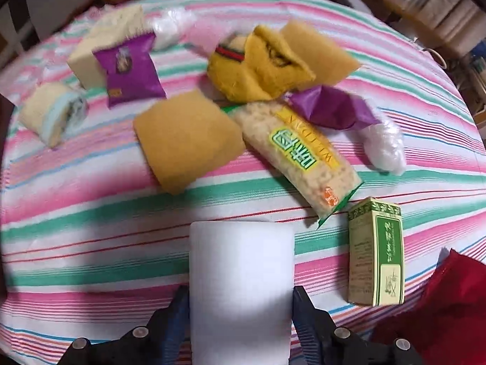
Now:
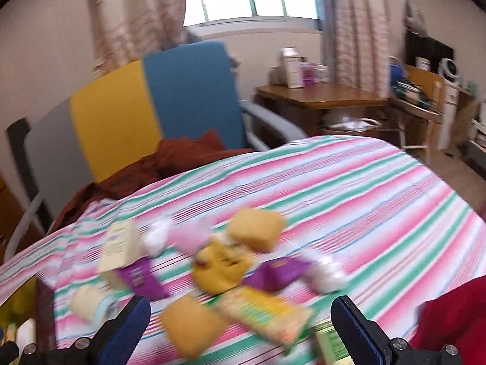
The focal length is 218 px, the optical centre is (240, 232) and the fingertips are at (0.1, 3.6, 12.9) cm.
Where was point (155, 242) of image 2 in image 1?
[163, 29]
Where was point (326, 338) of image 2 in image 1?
[377, 226]
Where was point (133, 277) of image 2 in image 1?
[118, 59]
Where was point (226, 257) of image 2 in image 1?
[277, 52]
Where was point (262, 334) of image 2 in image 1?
[291, 180]
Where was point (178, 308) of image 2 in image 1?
[173, 107]
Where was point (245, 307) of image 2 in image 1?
[279, 131]
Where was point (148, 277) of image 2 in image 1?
[140, 62]
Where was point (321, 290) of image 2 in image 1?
[372, 162]
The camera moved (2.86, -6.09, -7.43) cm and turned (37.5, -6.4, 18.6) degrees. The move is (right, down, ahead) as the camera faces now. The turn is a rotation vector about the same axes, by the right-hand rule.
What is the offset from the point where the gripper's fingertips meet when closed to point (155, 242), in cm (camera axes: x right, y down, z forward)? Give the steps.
Same point in image 1: (163, 29)
Lens distortion: too large to triangulate
Estimated depth ≈ 30.2 cm
Right of the camera ≈ -12.5 cm
Down from the camera ≈ 1.4 cm
Offset = (right, down, depth) − fingertips = (-12.5, 1.4, 30.2) − (0.1, 3.6, 12.9) = (-12.6, -2.2, 17.3) cm
Between the fingers? no
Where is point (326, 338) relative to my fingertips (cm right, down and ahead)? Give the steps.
Same point in image 1: (377, 226)
Lens distortion: large, but it mostly cancels out here
Without the rotation = (377, 226) rotated by (-37.5, 6.4, -18.6) degrees = (453, 327)
Parallax in x = 453 − 326 = 127 px
Pixels from centre = 453 − 240 = 213 px
Depth = (focal length × move right − pixels from centre × move ahead) ÷ parallax = (218 × 2.86 − 213 × (-7.43)) ÷ 127 = (623.48 − (-1582.59)) ÷ 127 = 2206.07 ÷ 127 = 17.4 cm
Right of the camera ≈ 8.0 cm
Down from the camera ≈ 9.9 cm
Offset = (right, down, depth) − fingertips = (8.0, 9.9, 17.4) − (0.1, 3.6, 12.9) = (7.9, 6.3, 4.5) cm
Between the fingers? no
